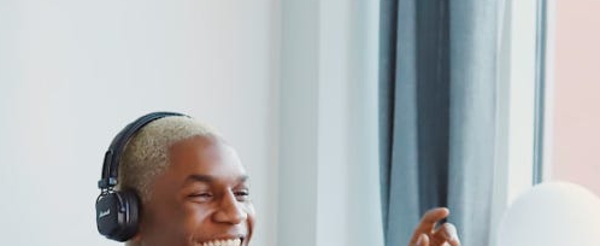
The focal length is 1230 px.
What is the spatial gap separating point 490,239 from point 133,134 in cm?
138

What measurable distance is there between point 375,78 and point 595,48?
1.67 feet

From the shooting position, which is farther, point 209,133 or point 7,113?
point 7,113

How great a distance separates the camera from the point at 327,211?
272cm

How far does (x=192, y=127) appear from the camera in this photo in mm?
1479

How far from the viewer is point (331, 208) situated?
273 cm

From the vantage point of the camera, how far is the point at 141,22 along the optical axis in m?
2.44

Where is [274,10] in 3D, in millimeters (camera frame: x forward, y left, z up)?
(2789, 59, 255)

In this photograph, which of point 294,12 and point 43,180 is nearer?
point 43,180

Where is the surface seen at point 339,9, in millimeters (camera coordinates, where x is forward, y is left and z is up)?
(2740, -87, 253)

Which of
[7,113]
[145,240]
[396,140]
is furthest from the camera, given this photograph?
[396,140]

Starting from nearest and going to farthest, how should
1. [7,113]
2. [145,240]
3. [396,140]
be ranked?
[145,240] < [7,113] < [396,140]

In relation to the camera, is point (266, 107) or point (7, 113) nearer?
point (7, 113)

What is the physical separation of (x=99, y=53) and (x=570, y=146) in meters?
1.13

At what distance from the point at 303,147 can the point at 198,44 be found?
353 millimetres

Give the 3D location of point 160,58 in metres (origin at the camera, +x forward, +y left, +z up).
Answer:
(2.48, 0.28, 0.13)

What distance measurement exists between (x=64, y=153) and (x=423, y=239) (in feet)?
2.94

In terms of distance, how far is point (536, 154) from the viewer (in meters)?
2.78

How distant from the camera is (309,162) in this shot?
2730 millimetres

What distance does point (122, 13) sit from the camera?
94.4 inches

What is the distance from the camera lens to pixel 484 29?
100 inches

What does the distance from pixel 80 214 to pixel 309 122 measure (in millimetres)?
634

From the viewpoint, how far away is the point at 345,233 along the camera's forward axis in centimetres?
277
